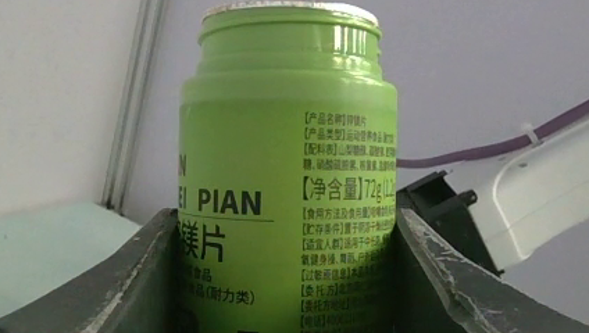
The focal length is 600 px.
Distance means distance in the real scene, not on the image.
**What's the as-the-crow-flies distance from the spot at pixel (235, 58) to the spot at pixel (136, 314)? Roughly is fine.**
5 cm

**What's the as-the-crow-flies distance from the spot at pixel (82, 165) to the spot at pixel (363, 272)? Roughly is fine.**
90 cm

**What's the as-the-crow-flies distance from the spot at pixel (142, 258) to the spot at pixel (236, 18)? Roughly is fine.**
5 cm

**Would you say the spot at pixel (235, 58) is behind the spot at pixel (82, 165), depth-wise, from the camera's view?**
nope

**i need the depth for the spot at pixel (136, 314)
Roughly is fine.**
10 cm

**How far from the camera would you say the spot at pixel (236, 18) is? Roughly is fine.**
12 cm

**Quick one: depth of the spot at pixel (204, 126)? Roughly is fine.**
12 cm

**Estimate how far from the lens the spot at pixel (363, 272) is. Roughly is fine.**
12 cm

